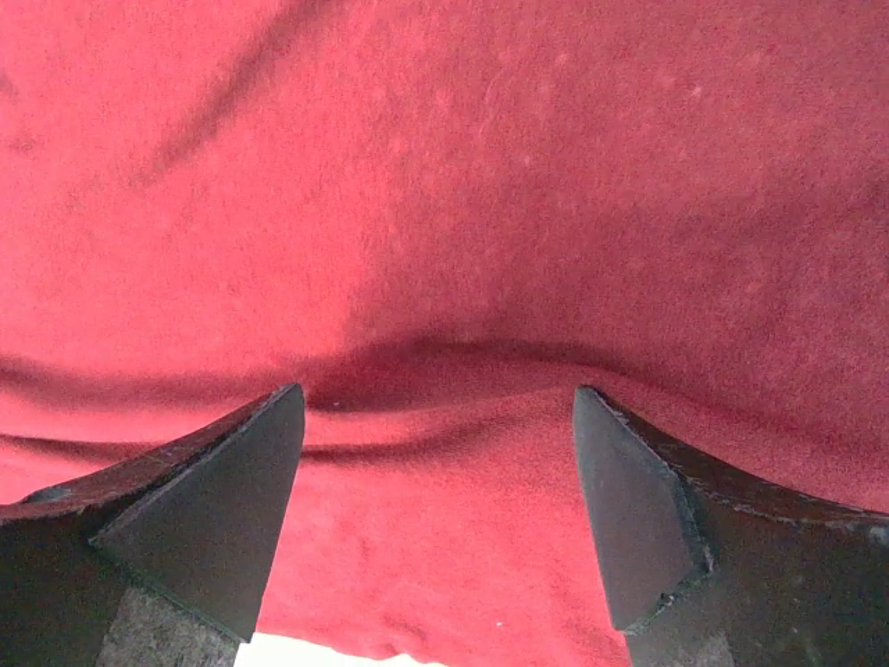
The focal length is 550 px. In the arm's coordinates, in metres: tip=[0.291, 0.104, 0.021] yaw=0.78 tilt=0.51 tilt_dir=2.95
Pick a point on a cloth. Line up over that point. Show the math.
Cloth: pixel (446, 214)
Spot straight below the gripper: (442, 389)
Gap right in the picture ≈ 0.000 m
Gap up in the picture ≈ 0.049 m
Picture right, in the arm's axes = (cos(yaw), sin(yaw)) = (cos(0.78), sin(0.78)) = (0.711, 0.703)
Picture up, in the arm's axes = (-sin(yaw), cos(yaw)) = (-0.703, 0.711)
Move = gap right × picture right + gap up × picture up = 0.000 × (0.711, 0.703) + 0.049 × (-0.703, 0.711) = (-0.034, 0.035) m
Goal = tip + move = (0.291, 0.104) + (-0.034, 0.035) = (0.257, 0.139) m
Distance to move = √((-0.034)² + 0.035²) = 0.049 m
Lined up to begin with (within 0.02 m)? 0.049 ≥ 0.02, so no
